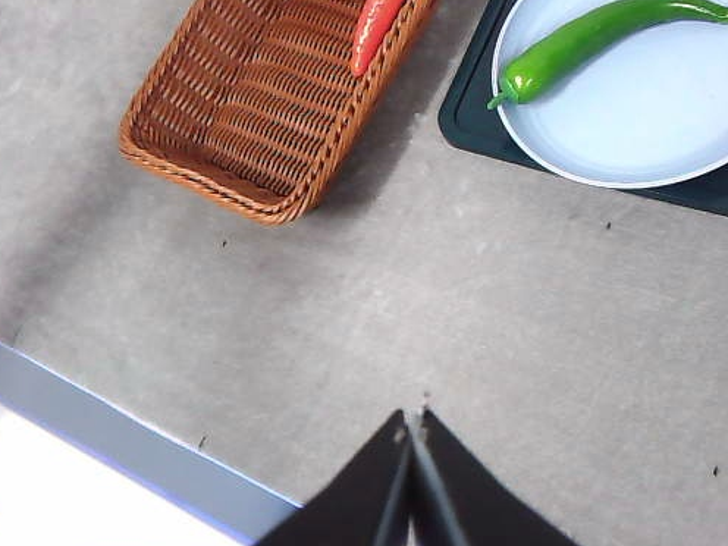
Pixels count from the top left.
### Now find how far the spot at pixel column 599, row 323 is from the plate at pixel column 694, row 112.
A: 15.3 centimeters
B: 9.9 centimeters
A: 15.3 centimeters

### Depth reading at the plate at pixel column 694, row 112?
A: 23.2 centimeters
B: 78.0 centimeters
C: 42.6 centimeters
C: 42.6 centimeters

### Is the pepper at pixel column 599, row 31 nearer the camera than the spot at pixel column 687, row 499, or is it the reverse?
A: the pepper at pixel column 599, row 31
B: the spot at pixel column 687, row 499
B: the spot at pixel column 687, row 499

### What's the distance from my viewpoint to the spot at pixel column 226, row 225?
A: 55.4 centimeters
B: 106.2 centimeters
A: 55.4 centimeters

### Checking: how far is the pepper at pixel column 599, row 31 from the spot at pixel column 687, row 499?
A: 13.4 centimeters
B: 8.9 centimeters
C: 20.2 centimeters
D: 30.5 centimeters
D: 30.5 centimeters

